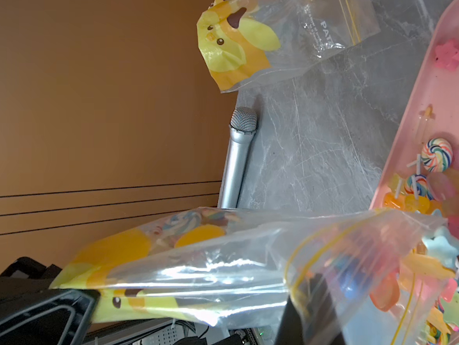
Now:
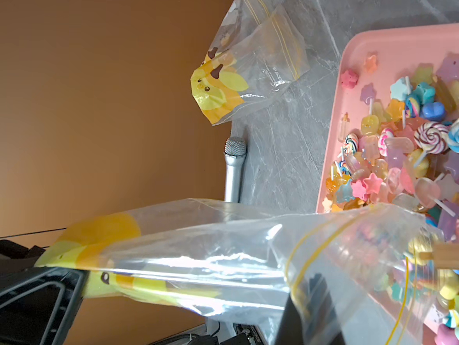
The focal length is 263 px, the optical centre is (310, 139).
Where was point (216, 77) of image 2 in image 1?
[234, 26]
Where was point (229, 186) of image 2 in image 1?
[231, 166]
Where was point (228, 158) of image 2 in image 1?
[234, 132]
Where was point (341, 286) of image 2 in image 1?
moved
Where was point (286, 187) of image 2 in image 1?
[311, 185]
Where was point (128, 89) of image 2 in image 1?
[109, 28]
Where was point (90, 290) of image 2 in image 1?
moved
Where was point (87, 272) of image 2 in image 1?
moved
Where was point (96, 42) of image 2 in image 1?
out of view
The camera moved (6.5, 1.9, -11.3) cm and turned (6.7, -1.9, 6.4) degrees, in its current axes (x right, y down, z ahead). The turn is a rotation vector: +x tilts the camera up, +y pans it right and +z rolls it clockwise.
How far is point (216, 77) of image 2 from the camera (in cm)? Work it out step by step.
Match in image 1: (234, 26)
Lens distortion: small, but non-square pixels can throw off triangulation
Estimated depth ~ 41.2 cm
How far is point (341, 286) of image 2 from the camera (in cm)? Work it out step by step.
Match in image 1: it moved, so can't triangulate
Estimated depth ~ 8.6 cm
